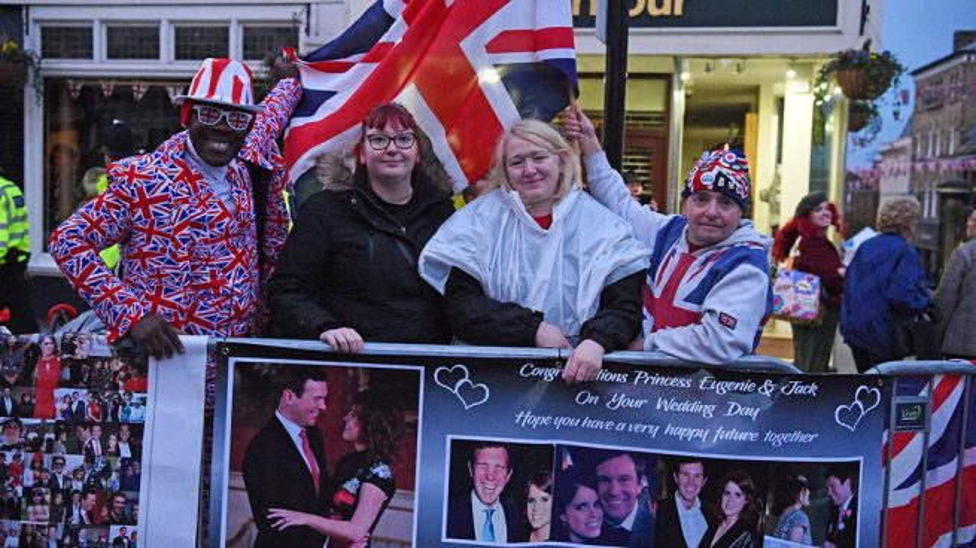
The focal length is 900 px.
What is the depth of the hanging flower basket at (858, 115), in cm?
1030.5
